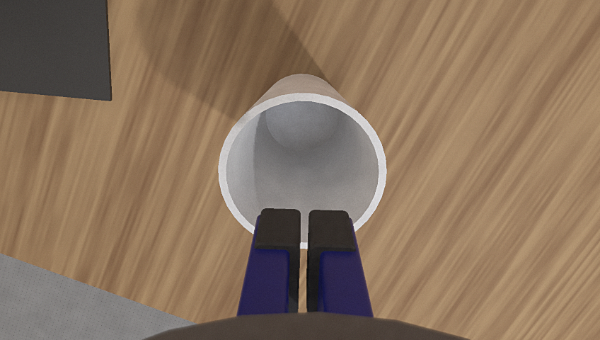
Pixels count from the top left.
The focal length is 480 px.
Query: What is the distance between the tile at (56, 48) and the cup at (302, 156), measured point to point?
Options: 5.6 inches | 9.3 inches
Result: 5.6 inches
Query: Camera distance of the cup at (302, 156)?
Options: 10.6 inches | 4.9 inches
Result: 10.6 inches
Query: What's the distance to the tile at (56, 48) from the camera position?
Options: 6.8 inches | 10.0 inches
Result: 10.0 inches
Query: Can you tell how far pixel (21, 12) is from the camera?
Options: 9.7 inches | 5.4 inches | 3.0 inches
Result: 9.7 inches
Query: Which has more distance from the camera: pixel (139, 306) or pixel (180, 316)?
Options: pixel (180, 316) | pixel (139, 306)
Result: pixel (139, 306)
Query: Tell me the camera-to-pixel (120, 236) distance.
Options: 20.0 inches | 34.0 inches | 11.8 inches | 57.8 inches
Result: 11.8 inches
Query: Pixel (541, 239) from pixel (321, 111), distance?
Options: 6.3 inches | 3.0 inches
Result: 6.3 inches
